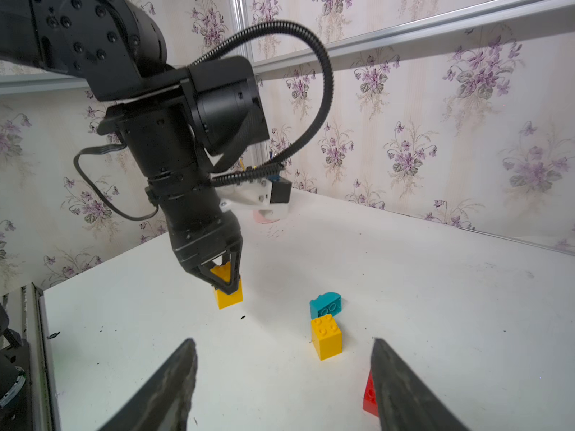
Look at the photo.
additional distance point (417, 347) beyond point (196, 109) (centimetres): 12.9
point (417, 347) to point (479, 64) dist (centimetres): 50.4
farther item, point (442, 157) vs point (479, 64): point (442, 157)
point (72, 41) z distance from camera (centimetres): 16.0
